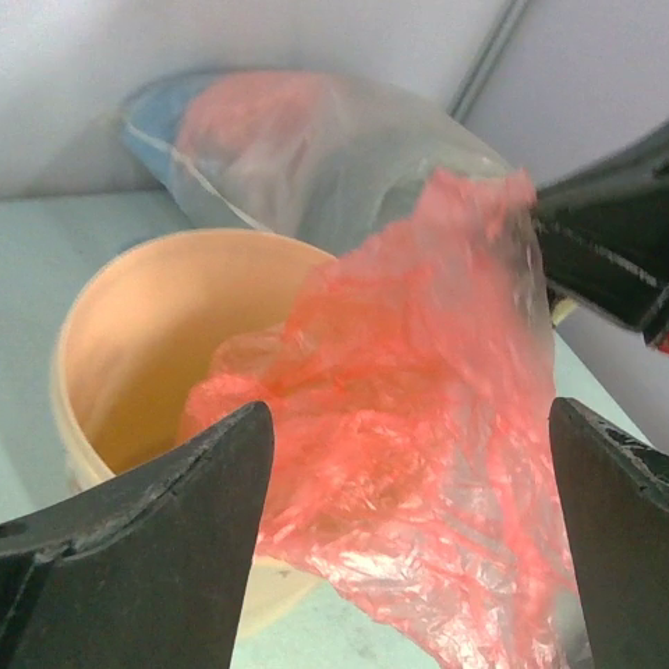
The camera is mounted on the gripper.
**Question:** L/R offset to the red bag at pixel 420,363 from the tips?
**Answer:** Right 5mm

